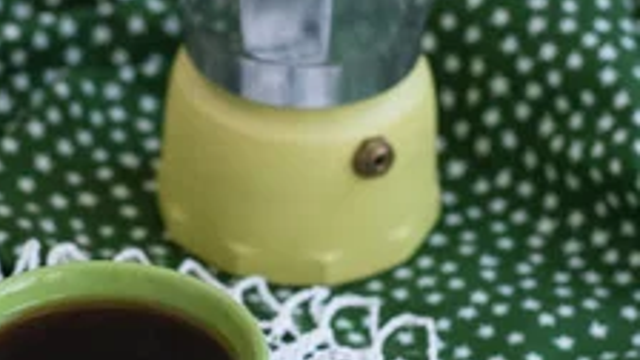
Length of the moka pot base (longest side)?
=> Maybe 8.3 cm.
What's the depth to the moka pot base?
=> The camera is 113.1 cm from the moka pot base.
